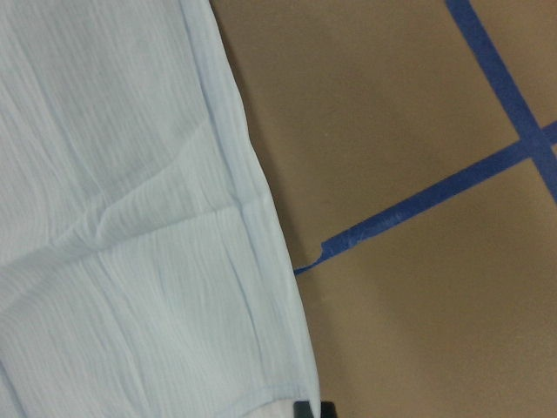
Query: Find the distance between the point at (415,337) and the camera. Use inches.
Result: 8.6 in
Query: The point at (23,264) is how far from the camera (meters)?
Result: 0.264 m
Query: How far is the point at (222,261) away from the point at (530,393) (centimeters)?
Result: 17.8 cm
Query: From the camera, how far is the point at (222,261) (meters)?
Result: 0.231 m
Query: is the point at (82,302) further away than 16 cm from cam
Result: yes
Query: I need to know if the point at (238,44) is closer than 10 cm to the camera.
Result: no
